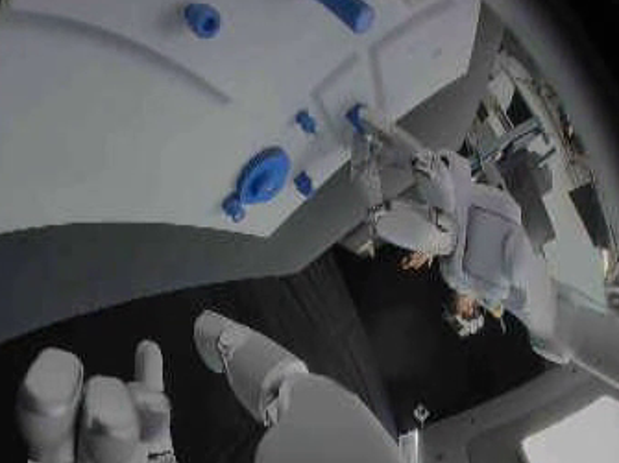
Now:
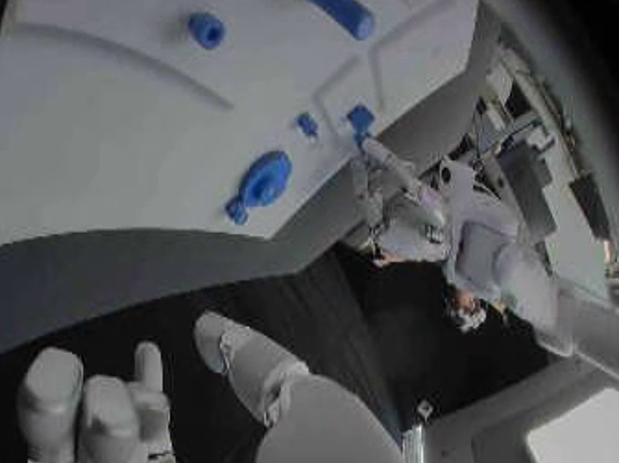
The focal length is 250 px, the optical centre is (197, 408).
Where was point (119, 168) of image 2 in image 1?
[117, 161]
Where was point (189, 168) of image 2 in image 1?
[187, 163]
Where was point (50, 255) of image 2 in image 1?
[48, 247]
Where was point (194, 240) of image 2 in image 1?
[192, 237]
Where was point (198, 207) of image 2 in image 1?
[196, 203]
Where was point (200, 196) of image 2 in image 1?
[198, 191]
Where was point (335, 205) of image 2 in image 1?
[333, 205]
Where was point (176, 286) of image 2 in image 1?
[174, 283]
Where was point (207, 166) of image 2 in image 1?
[205, 162]
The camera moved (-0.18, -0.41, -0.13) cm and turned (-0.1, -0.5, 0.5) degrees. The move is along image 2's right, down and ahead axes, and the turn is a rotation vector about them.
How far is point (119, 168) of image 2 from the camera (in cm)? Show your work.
Same point in image 1: (117, 161)
Lens distortion: too large to triangulate
Depth ≈ 13.3 cm
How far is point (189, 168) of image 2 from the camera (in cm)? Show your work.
Same point in image 1: (187, 163)
Lens distortion: too large to triangulate
Depth ≈ 16.5 cm
